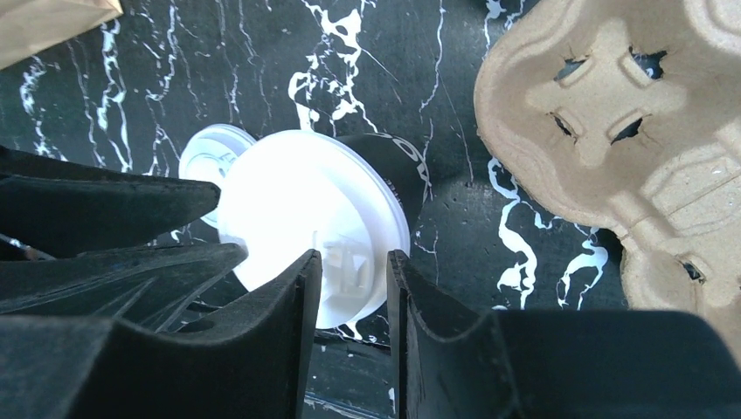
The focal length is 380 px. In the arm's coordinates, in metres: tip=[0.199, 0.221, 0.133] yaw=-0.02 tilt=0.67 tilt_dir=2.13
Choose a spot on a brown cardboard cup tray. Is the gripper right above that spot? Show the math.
Brown cardboard cup tray: pixel (612, 131)
Going straight down, the gripper lands at: (352, 257)
Error right in the image ≈ 0.099 m
Error up in the image ≈ 0.042 m
Image right, in the arm's axes = (cos(yaw), sin(yaw)) = (cos(-0.02), sin(-0.02)) = (1.000, -0.020)
Image up, in the arm's axes = (-sin(yaw), cos(yaw)) = (0.020, 1.000)
Move = error right × image right + error up × image up = 0.099 × (1.000, -0.020) + 0.042 × (0.020, 1.000) = (0.100, 0.040) m
Goal = tip + move = (0.199, 0.221) + (0.100, 0.040) = (0.299, 0.261) m
Distance to move = √(0.100² + 0.040²) = 0.108 m
Lined up (within 0.02 m)? 0.108 ≥ 0.02, so no
